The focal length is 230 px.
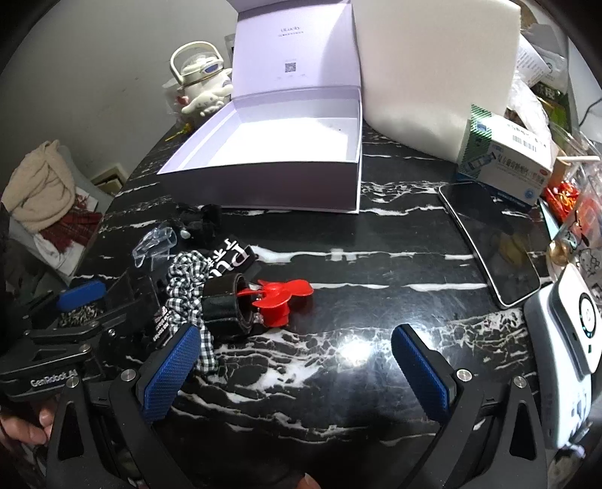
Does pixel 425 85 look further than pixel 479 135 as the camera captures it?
Yes

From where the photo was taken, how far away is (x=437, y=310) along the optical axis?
0.494ft

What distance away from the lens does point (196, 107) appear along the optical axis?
315 mm

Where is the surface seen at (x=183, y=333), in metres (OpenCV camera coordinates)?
(-0.053, 0.035, 0.094)

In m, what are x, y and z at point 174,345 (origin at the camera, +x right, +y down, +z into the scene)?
(-0.053, 0.038, 0.085)

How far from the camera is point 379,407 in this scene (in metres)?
0.123

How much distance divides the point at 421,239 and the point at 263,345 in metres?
0.161

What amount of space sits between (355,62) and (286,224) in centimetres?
29.4

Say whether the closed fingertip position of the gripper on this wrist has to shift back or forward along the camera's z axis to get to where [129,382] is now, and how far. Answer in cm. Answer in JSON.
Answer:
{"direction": "back", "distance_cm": 7.2}

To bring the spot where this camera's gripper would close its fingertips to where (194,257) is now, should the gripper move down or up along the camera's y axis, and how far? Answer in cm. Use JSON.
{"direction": "up", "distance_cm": 3.6}

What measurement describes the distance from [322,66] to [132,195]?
0.389 metres

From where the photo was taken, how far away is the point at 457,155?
0.226 metres

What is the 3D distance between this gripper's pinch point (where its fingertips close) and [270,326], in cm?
3.5

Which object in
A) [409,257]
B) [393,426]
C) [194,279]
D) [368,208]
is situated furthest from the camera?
[368,208]

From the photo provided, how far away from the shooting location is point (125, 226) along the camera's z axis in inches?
11.02

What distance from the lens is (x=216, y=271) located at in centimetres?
18.0

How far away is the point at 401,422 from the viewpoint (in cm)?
11.3

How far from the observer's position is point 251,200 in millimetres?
233

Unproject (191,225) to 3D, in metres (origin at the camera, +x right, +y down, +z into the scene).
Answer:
(-0.103, -0.030, 0.209)

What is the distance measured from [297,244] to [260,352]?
9.8 cm

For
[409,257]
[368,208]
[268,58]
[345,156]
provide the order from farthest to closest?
[268,58] > [345,156] > [368,208] > [409,257]

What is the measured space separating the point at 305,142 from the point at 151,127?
67.7cm

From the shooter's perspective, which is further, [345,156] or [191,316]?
[345,156]

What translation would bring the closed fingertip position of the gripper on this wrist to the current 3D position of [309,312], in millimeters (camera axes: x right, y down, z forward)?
(8, 5, 40)

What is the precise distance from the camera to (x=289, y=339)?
16.1 cm

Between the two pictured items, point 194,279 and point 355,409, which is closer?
point 355,409

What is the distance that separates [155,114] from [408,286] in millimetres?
854
